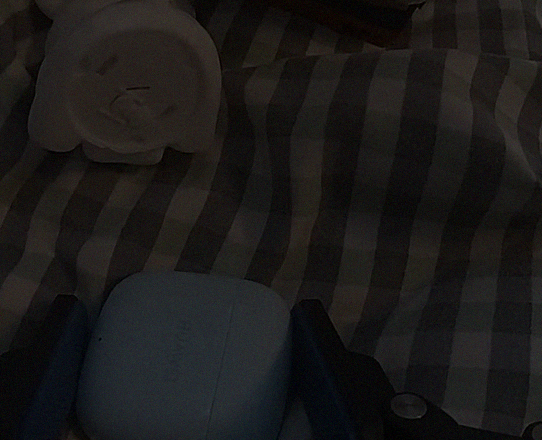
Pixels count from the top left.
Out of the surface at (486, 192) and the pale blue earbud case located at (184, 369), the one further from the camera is the surface at (486, 192).
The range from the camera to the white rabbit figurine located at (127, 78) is 111 millimeters.
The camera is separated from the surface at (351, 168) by 130 millimeters.
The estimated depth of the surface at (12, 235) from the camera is 124 millimeters.
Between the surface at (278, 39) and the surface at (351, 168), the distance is 61 millimeters.
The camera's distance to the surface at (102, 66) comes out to 106 millimeters.
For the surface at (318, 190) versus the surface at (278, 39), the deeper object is the surface at (278, 39).
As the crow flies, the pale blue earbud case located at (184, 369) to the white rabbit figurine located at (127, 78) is 68 millimeters.
